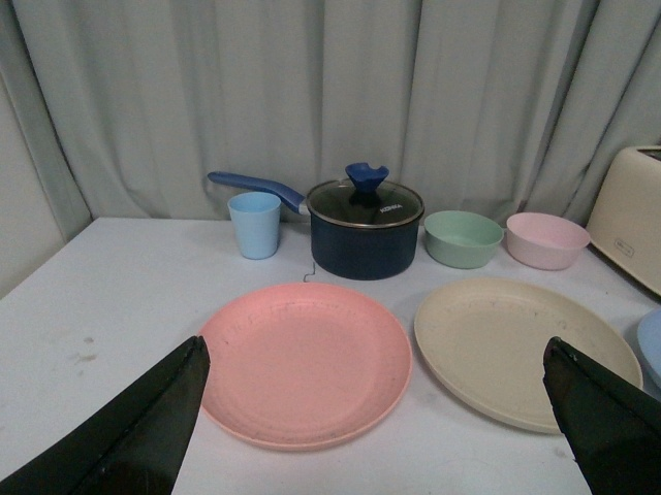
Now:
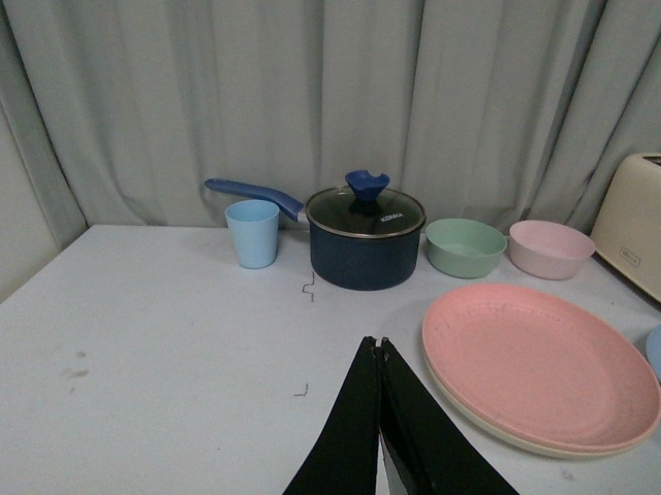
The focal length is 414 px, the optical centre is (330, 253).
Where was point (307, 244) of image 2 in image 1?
[308, 236]
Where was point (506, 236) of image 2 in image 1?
[503, 228]
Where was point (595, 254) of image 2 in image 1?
[590, 245]
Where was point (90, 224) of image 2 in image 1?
[95, 216]
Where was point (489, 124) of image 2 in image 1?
[486, 117]
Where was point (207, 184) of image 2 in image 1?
[209, 176]
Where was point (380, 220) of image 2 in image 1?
[380, 210]
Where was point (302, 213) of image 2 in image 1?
[303, 205]
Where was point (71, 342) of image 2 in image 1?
[79, 329]
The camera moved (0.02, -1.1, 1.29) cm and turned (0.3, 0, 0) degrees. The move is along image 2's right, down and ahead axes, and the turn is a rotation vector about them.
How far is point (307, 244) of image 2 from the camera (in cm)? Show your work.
Match in image 1: (308, 236)
Lens distortion: small
Corrected for the turn = (308, 236) rotated by (-0.3, 0, 0) degrees = (308, 238)
Parallax in y = 238 - 244 = -6 px, too small to triangulate
Depth ~ 68.3 cm
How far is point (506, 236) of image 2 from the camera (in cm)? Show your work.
Match in image 1: (503, 228)
Lens distortion: small
Corrected for the turn = (503, 228) rotated by (-0.3, 0, 0) degrees = (503, 230)
Parallax in y = 230 - 236 = -6 px, too small to triangulate
Depth ~ 70.0 cm
